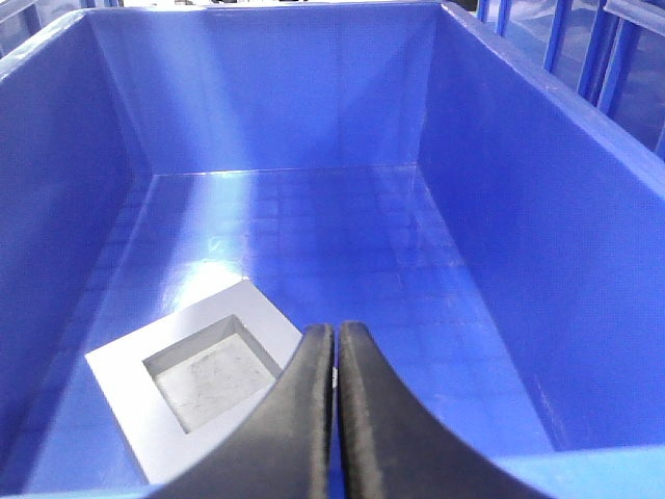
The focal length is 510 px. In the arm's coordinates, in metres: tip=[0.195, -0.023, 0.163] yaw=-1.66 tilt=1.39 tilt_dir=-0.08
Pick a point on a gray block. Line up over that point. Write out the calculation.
Gray block: at (196, 379)
Where the gripper would land: below the picture
Offset right in the picture ≈ -0.066 m
Offset up in the picture ≈ 0.094 m
Picture right, in the arm's axes = (cos(yaw), sin(yaw)) = (cos(-1.66), sin(-1.66)) = (-0.089, -0.996)
Picture up, in the arm's axes = (-sin(yaw), cos(yaw)) = (0.996, -0.089)
Move = offset right · picture right + offset up · picture up = -0.066 · (-0.089, -0.996) + 0.094 · (0.996, -0.089) = (0.099, 0.057) m
Goal = tip + move = (0.195, -0.023) + (0.099, 0.057) = (0.294, 0.034) m
Length of the move = √(0.099² + 0.057²) = 0.114 m
Lined up before moving (within 0.02 m)? 0.114 ≥ 0.02, so no
